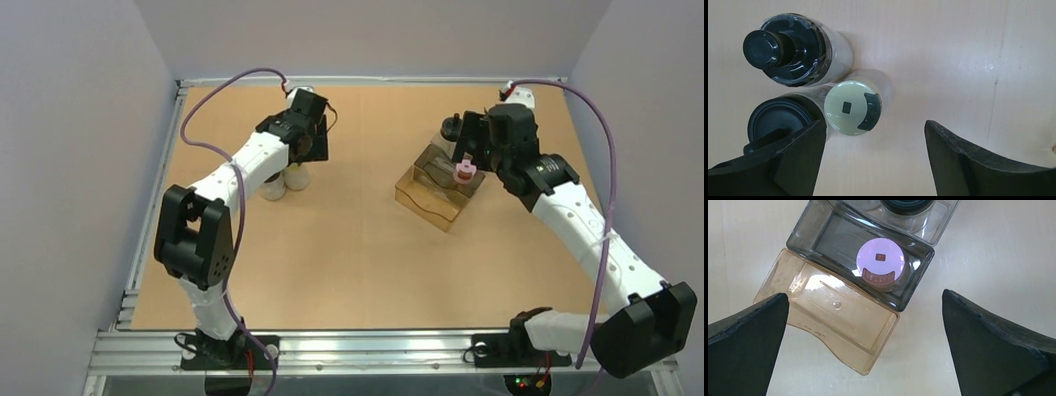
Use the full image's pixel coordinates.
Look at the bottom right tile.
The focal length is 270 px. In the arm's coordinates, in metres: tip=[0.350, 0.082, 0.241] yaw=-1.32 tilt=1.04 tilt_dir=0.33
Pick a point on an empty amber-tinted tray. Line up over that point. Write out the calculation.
Empty amber-tinted tray: pixel (828, 312)
Going straight down, the gripper lands at: (887, 301)
Error right in the image: about -0.088 m
Error up in the image: about -0.013 m
Image right, in the arm's axes = (cos(yaw), sin(yaw)) = (cos(-1.32), sin(-1.32)) = (0.248, -0.969)
Image up, in the arm's axes = (-sin(yaw), cos(yaw)) = (0.969, 0.248)
Move = error right * image right + error up * image up = -0.088 * (0.248, -0.969) + (-0.013) * (0.969, 0.248) = (-0.034, 0.082) m
New position = tip + move = (0.350, 0.082) + (-0.034, 0.082) = (0.316, 0.164) m
Distance to move = sqrt((-0.034)^2 + 0.082^2) = 0.089 m
Lined up already (within 0.02 m)? 0.089 >= 0.02, so no
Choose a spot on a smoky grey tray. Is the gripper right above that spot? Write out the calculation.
Smoky grey tray: pixel (826, 227)
Going straight down, the gripper lands at: (887, 301)
Error right in the image: about -0.091 m
Error up in the image: about 0.106 m
Image right, in the arm's axes = (cos(yaw), sin(yaw)) = (cos(-1.32), sin(-1.32)) = (0.248, -0.969)
Image up, in the arm's axes = (-sin(yaw), cos(yaw)) = (0.969, 0.248)
Move = error right * image right + error up * image up = -0.091 * (0.248, -0.969) + 0.106 * (0.969, 0.248) = (0.080, 0.114) m
New position = tip + move = (0.350, 0.082) + (0.080, 0.114) = (0.430, 0.196) m
Distance to move = sqrt(0.080^2 + 0.114^2) = 0.139 m
Lined up (within 0.02 m)? 0.139 >= 0.02, so no
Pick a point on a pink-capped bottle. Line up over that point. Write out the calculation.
Pink-capped bottle: pixel (881, 260)
Going straight down, the gripper lands at: (887, 301)
Error right in the image: about -0.002 m
Error up in the image: about 0.038 m
Image right, in the arm's axes = (cos(yaw), sin(yaw)) = (cos(-1.32), sin(-1.32)) = (0.248, -0.969)
Image up, in the arm's axes = (-sin(yaw), cos(yaw)) = (0.969, 0.248)
Move = error right * image right + error up * image up = -0.002 * (0.248, -0.969) + 0.038 * (0.969, 0.248) = (0.036, 0.011) m
New position = tip + move = (0.350, 0.082) + (0.036, 0.011) = (0.386, 0.093) m
Distance to move = sqrt(0.036^2 + 0.011^2) = 0.038 m
Lined up already (within 0.02 m)? 0.038 >= 0.02, so no
